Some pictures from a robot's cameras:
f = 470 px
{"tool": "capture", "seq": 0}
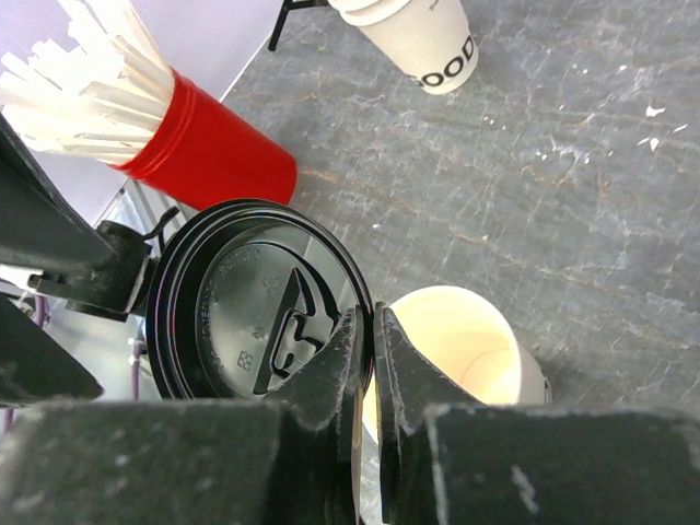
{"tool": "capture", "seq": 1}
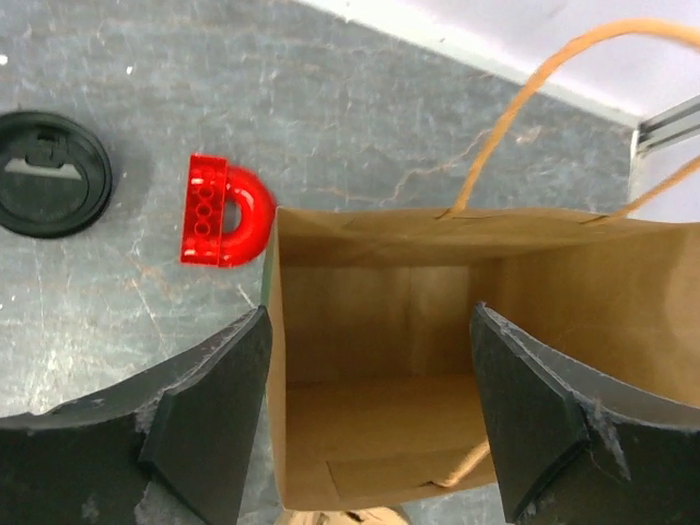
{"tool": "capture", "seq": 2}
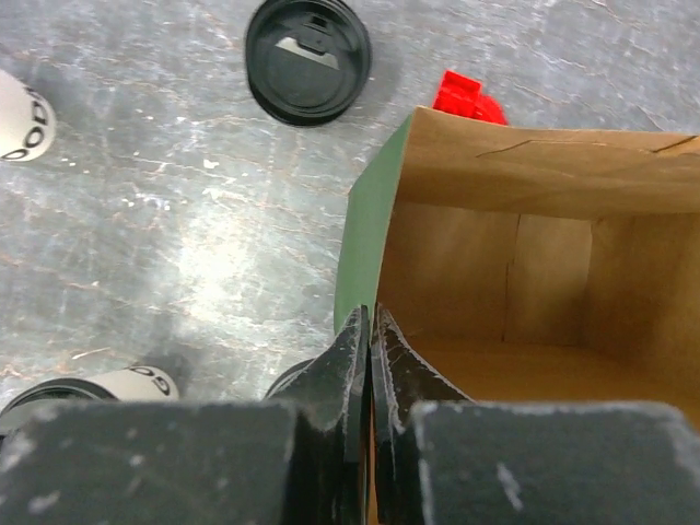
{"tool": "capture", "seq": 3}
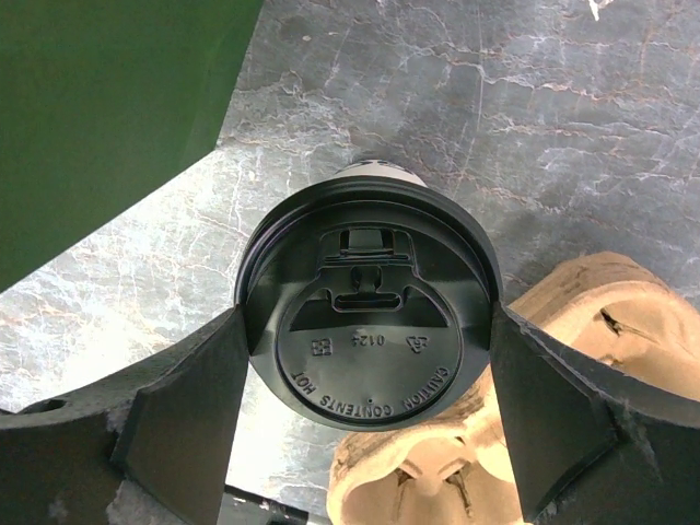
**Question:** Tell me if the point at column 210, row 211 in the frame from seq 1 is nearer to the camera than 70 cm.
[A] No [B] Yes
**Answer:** [B]

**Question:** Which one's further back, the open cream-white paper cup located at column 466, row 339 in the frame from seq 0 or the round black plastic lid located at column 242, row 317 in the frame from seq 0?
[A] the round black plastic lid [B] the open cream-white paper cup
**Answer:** [B]

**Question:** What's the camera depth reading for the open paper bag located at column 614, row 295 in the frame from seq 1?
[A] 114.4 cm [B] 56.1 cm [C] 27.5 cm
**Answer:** [C]

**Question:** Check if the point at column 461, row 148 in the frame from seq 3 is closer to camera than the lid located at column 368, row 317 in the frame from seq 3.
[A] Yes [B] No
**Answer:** [B]

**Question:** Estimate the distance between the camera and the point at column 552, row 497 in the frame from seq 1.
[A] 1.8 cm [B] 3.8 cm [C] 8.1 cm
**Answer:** [C]

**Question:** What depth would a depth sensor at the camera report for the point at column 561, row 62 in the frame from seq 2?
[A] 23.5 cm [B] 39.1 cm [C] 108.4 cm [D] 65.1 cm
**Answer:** [B]

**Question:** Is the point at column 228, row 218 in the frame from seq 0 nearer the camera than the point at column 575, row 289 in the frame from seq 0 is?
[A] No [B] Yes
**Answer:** [B]

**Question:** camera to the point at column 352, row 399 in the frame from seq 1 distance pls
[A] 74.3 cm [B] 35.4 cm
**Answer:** [B]

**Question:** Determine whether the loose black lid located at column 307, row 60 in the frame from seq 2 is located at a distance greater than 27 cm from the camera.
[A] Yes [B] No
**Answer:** [A]

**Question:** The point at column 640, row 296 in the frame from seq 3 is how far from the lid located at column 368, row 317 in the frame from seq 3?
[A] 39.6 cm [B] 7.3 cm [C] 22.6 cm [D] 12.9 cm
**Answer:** [D]

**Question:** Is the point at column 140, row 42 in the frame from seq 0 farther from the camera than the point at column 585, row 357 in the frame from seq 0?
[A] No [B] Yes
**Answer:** [B]

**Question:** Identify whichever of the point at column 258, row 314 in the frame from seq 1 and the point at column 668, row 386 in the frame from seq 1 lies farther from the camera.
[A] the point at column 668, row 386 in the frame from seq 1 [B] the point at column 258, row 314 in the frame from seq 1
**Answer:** [A]

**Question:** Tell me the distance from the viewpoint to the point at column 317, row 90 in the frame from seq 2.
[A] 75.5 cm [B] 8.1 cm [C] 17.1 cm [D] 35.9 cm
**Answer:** [D]

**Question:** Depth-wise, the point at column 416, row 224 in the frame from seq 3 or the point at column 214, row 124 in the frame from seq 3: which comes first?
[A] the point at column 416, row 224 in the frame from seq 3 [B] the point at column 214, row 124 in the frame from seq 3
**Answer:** [A]

